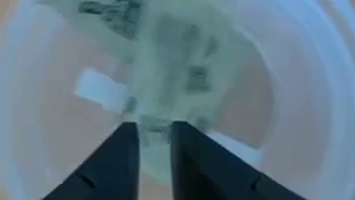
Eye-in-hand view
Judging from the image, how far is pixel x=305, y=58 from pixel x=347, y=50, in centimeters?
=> 1.4cm.
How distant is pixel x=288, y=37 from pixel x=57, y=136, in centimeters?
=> 10.1cm.
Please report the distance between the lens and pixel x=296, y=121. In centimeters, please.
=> 15.6cm.
